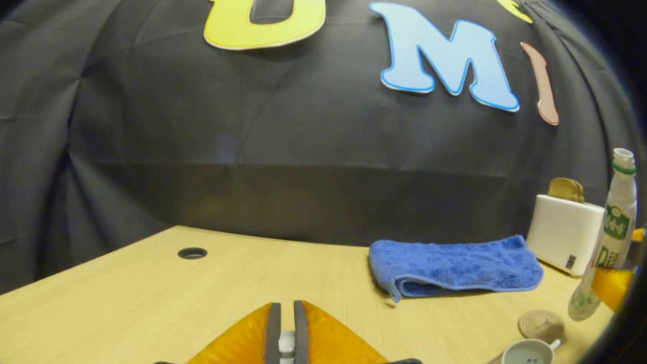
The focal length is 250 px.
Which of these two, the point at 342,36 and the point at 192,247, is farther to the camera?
the point at 342,36

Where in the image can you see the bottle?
(606, 240)

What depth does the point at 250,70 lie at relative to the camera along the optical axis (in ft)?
1.629

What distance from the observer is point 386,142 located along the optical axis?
1.666 feet

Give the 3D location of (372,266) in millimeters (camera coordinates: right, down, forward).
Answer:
(89, 163, 401)

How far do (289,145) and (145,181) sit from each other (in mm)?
403

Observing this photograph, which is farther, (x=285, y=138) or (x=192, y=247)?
(x=285, y=138)

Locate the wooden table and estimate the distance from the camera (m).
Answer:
[138, 316], 0.175 m

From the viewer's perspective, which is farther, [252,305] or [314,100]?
[314,100]

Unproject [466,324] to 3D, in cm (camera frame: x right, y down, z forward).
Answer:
(19.2, 19.5, 22.0)

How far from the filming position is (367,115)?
0.504 m

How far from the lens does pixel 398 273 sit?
0.314 meters

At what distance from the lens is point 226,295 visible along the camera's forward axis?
0.893 feet

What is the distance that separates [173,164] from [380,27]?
0.643 m

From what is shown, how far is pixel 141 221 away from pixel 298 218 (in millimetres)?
452

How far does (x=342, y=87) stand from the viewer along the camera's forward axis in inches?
19.71

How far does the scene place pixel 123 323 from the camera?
15.3 centimetres

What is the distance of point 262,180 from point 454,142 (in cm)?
44.2

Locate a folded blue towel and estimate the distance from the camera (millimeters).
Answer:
(454, 266), 336 millimeters

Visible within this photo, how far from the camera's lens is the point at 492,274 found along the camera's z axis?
0.301m

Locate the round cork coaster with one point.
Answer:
(541, 324)
